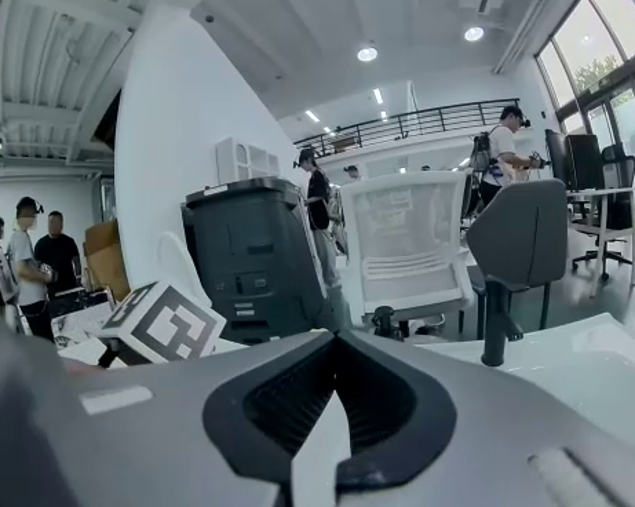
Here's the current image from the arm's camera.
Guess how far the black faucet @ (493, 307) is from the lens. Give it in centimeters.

28.9

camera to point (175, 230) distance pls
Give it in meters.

0.904

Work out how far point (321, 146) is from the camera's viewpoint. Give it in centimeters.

577.3

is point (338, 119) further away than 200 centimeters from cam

yes

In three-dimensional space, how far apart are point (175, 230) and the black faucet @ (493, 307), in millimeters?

1183

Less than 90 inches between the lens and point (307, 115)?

no

